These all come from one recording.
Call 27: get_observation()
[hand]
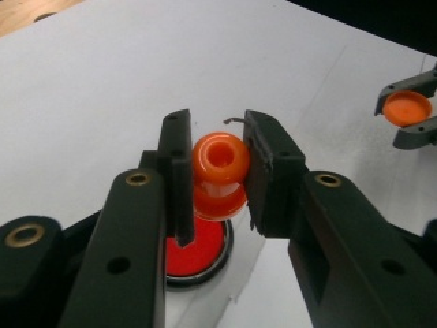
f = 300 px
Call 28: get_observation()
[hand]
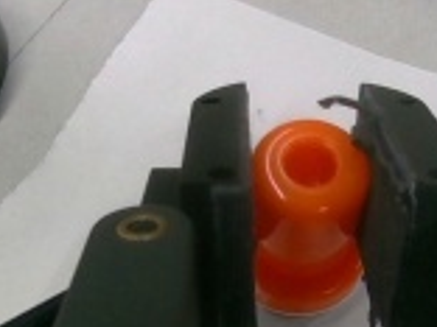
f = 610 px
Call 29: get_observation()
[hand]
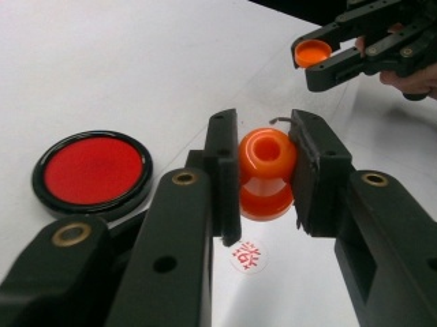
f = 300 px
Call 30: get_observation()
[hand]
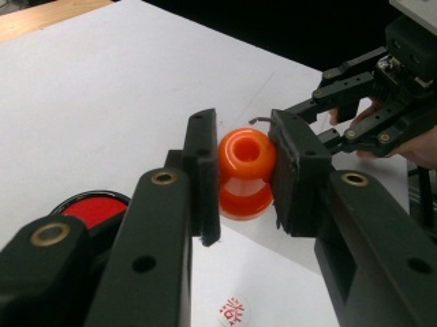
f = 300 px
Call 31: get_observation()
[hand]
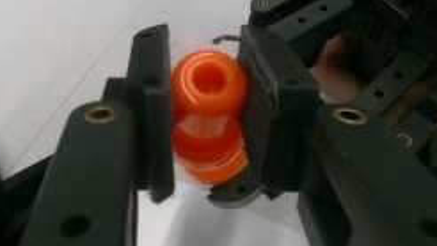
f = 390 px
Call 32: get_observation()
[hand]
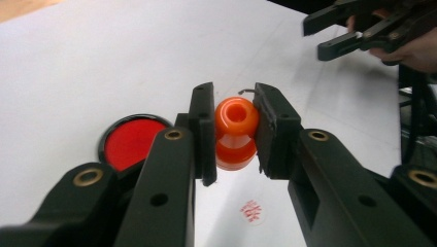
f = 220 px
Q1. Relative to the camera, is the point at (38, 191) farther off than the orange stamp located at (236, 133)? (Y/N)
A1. Y

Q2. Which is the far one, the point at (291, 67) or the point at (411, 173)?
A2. the point at (291, 67)

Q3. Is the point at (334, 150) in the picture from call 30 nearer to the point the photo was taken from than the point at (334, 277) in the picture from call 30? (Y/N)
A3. N

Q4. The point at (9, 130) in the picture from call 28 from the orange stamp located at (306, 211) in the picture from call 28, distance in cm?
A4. 7.4 centimetres

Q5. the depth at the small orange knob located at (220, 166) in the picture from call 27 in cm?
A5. 10.2 centimetres

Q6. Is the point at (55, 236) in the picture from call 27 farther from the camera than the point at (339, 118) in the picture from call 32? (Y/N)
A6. N

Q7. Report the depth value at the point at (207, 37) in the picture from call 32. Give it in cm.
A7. 33.0 centimetres

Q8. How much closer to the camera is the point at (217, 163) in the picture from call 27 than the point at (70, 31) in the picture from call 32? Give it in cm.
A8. 19.0 centimetres

